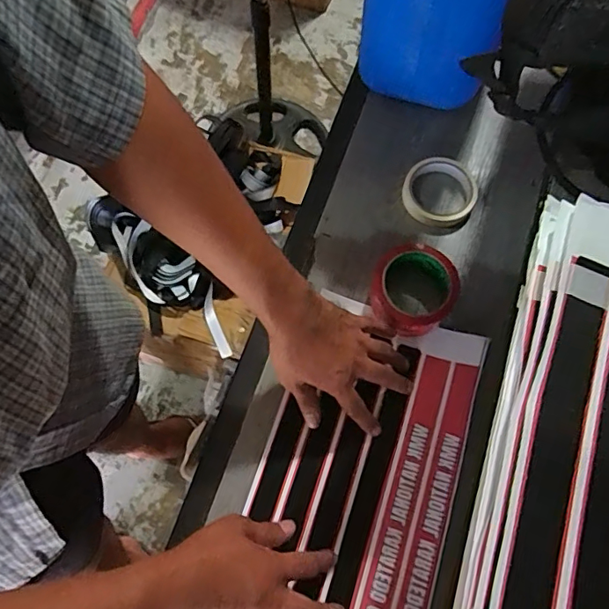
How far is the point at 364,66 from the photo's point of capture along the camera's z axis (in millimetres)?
748

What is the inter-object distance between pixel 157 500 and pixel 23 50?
1241 millimetres

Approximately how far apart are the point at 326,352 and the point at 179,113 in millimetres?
248

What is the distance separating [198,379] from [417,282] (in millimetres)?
934

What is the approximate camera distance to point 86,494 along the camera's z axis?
71.1 cm

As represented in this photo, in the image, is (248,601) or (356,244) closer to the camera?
(248,601)

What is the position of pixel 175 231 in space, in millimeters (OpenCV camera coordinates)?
(-106, -60, 412)

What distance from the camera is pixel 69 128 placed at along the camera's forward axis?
0.318 meters

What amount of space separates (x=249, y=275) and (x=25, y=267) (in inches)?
6.89

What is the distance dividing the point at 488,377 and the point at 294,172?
75.4cm

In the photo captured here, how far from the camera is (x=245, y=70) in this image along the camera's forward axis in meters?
1.806

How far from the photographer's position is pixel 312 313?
18.73 inches

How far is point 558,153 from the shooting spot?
0.341 meters

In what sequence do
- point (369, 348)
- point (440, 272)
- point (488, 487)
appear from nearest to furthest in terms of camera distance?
point (488, 487) → point (369, 348) → point (440, 272)

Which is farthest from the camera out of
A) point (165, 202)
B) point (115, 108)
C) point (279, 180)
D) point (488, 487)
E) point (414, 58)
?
point (279, 180)

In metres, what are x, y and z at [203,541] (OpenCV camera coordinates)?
(-0.088, 0.206, 0.435)

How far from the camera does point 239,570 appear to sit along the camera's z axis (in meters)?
0.433

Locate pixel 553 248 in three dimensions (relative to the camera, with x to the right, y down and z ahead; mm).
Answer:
(143, -32, 286)

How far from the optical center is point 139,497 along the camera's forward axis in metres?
1.301

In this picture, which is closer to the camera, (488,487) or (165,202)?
(488,487)

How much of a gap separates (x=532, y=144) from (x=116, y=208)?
81.4 cm

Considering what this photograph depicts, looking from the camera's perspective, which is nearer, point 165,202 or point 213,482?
point 165,202

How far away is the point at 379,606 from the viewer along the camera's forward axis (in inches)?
20.02
